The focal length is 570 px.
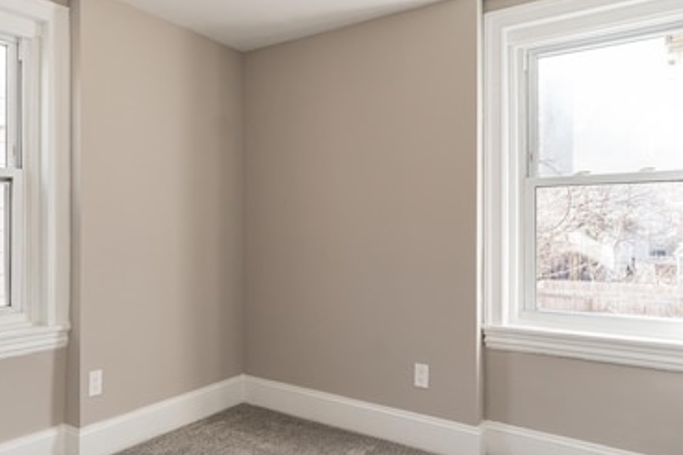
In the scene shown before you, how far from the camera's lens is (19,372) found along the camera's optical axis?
2501mm

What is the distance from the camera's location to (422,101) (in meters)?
3.15

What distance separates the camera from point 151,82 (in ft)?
10.1

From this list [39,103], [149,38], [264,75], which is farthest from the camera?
[264,75]

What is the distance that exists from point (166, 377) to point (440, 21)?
2460 mm

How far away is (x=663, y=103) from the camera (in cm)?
283

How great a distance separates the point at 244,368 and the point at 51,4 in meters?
2.47

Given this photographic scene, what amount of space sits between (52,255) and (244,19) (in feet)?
5.49

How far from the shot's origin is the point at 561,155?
9.97 ft

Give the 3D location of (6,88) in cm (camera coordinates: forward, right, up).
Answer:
(254, -161, 67)

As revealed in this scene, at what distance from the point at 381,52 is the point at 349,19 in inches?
10.4

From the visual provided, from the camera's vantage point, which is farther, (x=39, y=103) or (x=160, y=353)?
(x=160, y=353)

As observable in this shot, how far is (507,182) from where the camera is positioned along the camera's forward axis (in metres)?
3.10

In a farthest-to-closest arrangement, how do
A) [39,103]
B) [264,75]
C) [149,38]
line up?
[264,75] → [149,38] → [39,103]

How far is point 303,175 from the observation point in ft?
11.7

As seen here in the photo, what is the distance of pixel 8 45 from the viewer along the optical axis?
254cm

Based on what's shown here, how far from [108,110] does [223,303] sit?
144cm

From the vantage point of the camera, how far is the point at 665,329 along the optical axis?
279cm

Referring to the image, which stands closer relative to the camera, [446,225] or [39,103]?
[39,103]

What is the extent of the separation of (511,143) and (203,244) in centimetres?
183

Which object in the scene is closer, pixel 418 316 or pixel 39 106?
pixel 39 106

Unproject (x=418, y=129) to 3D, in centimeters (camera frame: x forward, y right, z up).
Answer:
(316, 39, 53)

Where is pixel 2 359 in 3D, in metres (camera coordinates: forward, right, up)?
(2.42, -1.55, -0.61)
